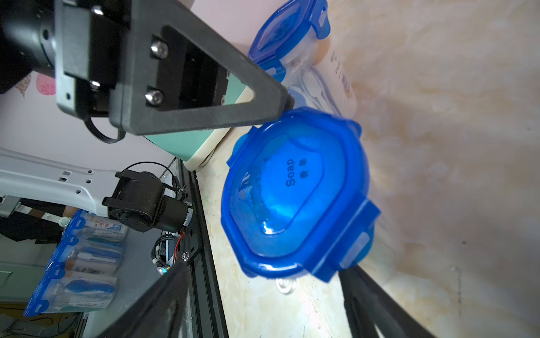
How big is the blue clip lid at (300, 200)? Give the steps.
Actual size ≈ 7.9 cm
Edges: (296, 278), (307, 107)
Size in pixels = √((307 - 296)² + (278 - 107)²) = 171 px
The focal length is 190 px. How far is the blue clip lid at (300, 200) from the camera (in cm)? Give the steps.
Depth = focal length · actual size / size in pixels = 190 · 7.9 / 171 = 8.8 cm
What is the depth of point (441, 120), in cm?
19.3
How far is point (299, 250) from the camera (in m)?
0.08
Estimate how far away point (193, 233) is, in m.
0.37
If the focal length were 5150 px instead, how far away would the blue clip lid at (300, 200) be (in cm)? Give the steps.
Depth = focal length · actual size / size in pixels = 5150 · 7.9 / 171 = 237.9 cm
